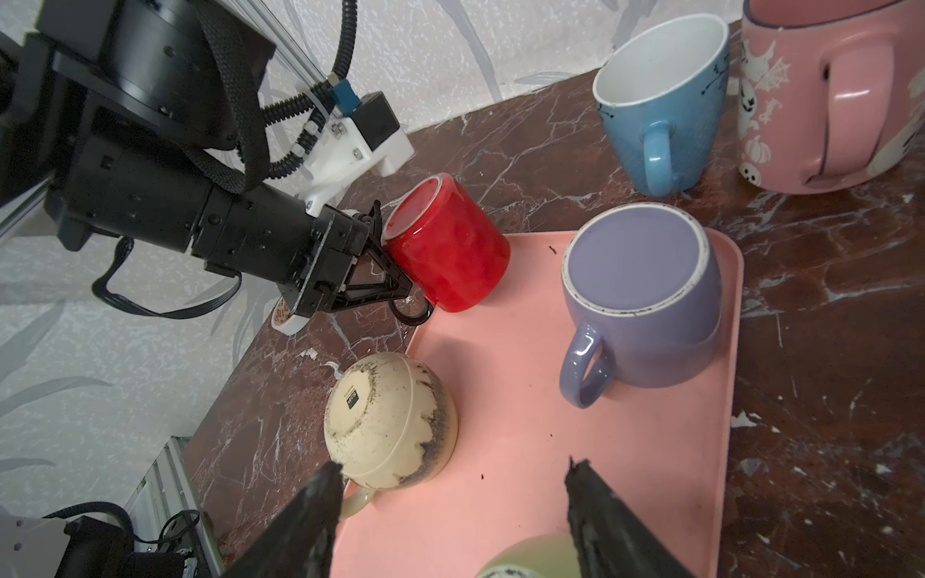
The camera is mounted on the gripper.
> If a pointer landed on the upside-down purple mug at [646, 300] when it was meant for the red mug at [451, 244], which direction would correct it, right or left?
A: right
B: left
B
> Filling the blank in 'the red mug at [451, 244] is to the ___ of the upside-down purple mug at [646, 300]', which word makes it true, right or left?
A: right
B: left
B
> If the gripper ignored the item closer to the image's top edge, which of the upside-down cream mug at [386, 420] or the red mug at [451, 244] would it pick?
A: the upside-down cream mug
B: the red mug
A
